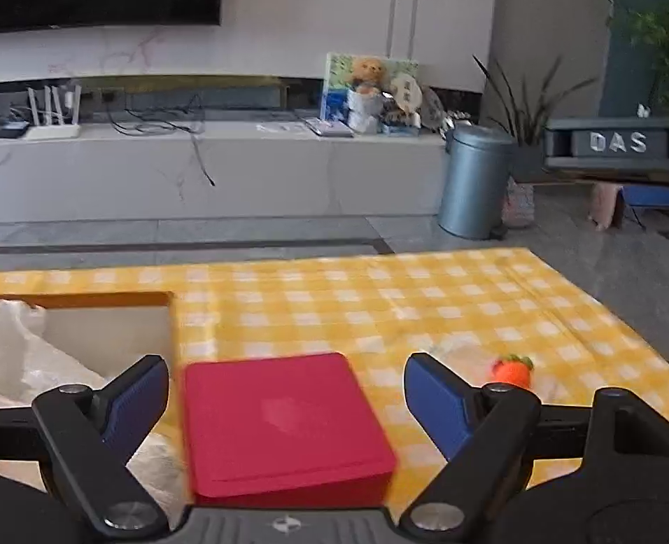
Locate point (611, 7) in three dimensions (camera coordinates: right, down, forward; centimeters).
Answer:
(143.5, -128.9, 212.0)

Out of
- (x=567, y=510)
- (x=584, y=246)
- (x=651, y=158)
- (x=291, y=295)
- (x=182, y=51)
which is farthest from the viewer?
(x=584, y=246)

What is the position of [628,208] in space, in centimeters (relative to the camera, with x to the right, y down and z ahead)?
(157.3, -31.0, 245.7)

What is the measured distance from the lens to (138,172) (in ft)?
5.43

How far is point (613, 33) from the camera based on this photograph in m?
2.17

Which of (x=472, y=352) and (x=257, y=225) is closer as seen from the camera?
(x=472, y=352)

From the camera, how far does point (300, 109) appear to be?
1987mm

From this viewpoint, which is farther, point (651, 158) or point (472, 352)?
point (472, 352)

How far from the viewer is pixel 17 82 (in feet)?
5.23

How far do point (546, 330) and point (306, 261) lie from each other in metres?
0.34

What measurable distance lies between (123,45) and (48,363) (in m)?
1.68

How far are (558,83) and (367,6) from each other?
41.52 inches

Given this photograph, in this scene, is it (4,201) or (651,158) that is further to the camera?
(4,201)

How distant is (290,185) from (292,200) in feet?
0.19

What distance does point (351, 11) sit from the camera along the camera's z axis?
1840mm

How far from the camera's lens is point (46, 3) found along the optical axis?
1.41 meters

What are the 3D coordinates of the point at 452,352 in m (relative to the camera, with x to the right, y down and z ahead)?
(0.131, 0.089, 0.565)

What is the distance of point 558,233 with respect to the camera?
206.2cm

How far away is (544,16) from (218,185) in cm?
166.9

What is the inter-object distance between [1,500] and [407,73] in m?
2.13

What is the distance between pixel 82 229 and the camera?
1.63 metres

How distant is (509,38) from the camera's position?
2.08 meters

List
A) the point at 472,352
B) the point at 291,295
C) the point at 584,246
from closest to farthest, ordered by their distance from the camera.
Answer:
the point at 472,352 → the point at 291,295 → the point at 584,246
